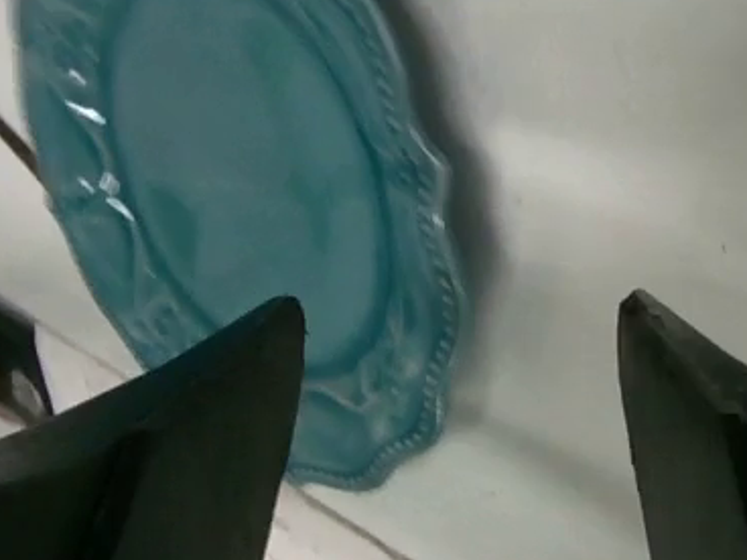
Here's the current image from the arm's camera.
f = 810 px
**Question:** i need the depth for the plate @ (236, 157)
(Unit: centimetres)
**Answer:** 24.9 centimetres

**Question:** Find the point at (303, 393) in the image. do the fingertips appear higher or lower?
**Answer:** higher

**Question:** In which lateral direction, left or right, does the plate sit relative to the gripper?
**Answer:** left

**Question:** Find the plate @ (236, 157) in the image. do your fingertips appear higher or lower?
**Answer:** lower

